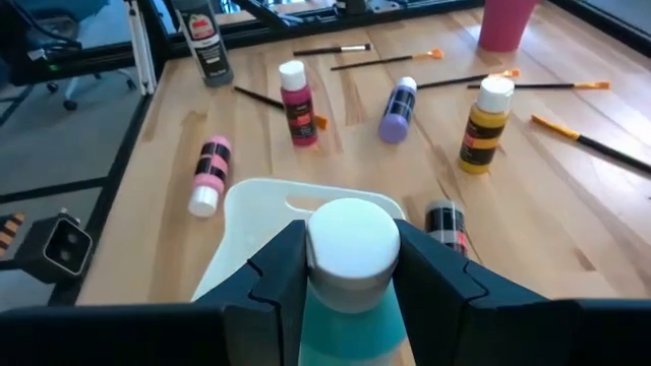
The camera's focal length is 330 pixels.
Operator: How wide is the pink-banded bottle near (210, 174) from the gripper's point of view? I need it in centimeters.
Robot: Approx. 3.6 centimeters
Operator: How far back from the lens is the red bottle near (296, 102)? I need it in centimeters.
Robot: Approx. 36.3 centimeters
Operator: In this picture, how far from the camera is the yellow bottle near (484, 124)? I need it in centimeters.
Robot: Approx. 30.6 centimeters
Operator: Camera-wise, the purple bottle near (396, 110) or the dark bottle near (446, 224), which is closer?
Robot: The dark bottle
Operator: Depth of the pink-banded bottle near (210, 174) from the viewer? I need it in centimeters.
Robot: Approx. 34.9 centimeters
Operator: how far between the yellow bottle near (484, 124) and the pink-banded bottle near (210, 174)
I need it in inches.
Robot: Approx. 10.9 inches
